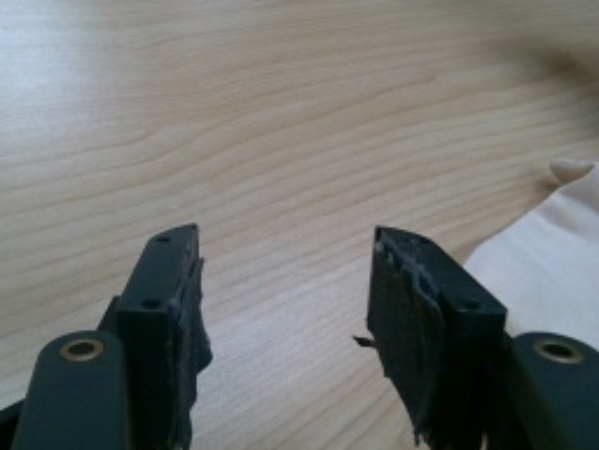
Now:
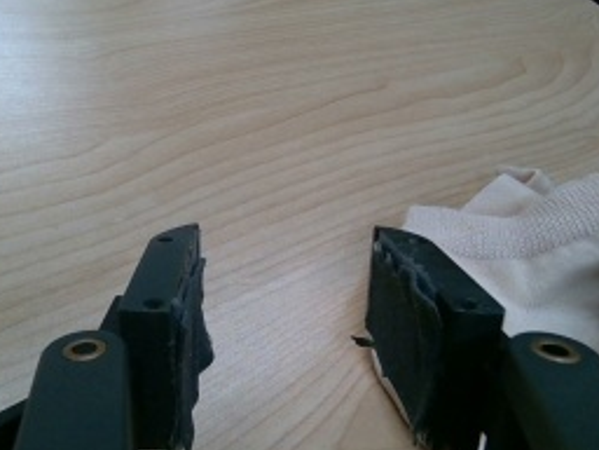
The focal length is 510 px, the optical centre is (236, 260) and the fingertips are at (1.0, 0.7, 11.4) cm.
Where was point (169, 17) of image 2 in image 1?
[216, 7]
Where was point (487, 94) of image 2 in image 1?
[537, 88]
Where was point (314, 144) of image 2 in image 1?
[365, 135]
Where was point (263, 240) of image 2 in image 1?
[317, 231]
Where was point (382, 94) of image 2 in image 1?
[431, 87]
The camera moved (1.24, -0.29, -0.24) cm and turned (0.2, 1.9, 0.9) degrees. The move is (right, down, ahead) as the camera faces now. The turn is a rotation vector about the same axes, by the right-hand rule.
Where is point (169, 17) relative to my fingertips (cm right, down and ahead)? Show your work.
In image 1: (216, 7)
Lens distortion: small
With the camera's turn undone = (216, 7) rotated by (-0.2, -1.9, -0.9) degrees = (195, 9)
Parallax in x = 195 − 169 = 26 px
Pixels from centre = 195 − 236 = -41 px
Depth = (focal length × move right − pixels from centre × move ahead) ÷ parallax = (510 × 1.24 − (-41) × (-0.24)) ÷ 26 = (632.4 − 9.84) ÷ 26 = 622.56 ÷ 26 = 23.9 cm
Right of the camera = (x − centre x) × depth ÷ focal length = (169 − 236) × 23.9 ÷ 510 = -3.1 cm
Down from the camera = (y − centre y) × depth ÷ focal length = (17 − 260) × 23.9 ÷ 510 = -11.4 cm
Offset = (right, down, depth) − fingertips = (-3.1, -11.4, 23.9) − (1.0, 0.7, 11.4) = (-4.1, -12.1, 12.5) cm
Would the fingertips close on that exact spot? no
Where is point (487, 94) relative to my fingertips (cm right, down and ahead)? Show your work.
In image 1: (537, 88)
Lens distortion: small
With the camera's turn undone = (537, 88) rotated by (-0.2, -1.9, -0.9) degrees = (512, 89)
Parallax in x = 512 − 487 = 25 px
Pixels from centre = 512 − 236 = 276 px
Depth = (focal length × move right − pixels from centre × move ahead) ÷ parallax = (510 × 1.24 − 276 × (-0.24)) ÷ 25 = (632.4 − (-66.24)) ÷ 25 = 698.64 ÷ 25 = 27.9 cm
Right of the camera ≈ 13.9 cm
Down from the camera ≈ -9.1 cm
Offset = (right, down, depth) − fingertips = (13.9, -9.1, 27.9) − (1.0, 0.7, 11.4) = (12.9, -9.8, 16.5) cm
Would the fingertips close on that exact spot? no
